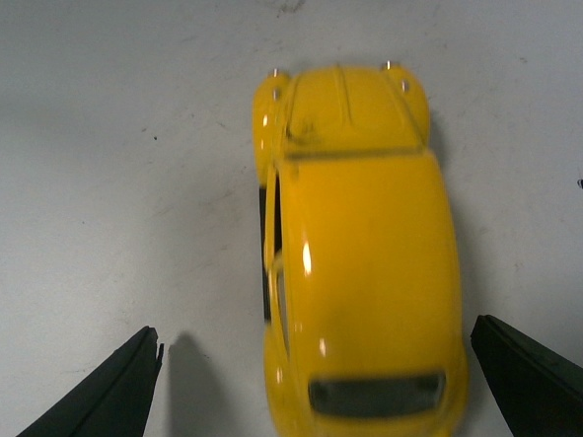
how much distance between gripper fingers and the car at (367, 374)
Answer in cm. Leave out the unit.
2.9

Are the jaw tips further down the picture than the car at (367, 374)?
no

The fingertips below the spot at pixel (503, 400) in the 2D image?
no

